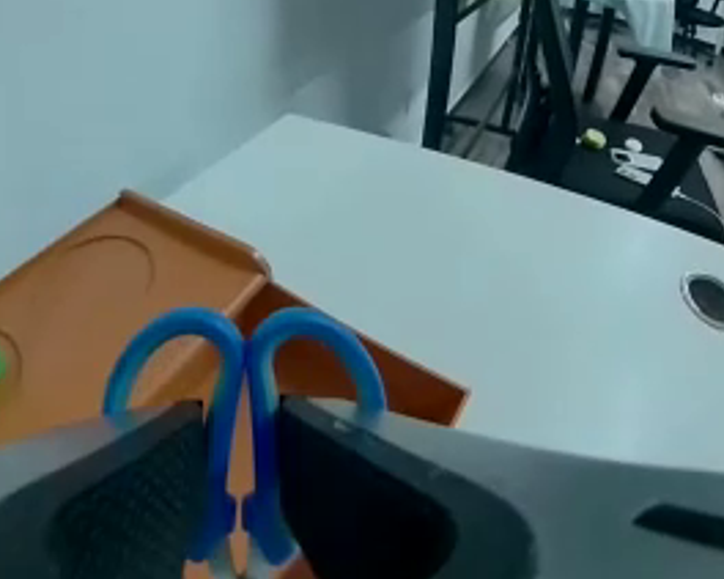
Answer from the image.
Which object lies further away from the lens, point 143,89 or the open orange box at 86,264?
point 143,89
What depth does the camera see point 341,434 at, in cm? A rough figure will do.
9 cm
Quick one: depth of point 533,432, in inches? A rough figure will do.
10 in
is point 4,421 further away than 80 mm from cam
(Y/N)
Y
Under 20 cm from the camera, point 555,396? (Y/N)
N
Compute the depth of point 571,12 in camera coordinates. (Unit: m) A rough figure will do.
1.86 m
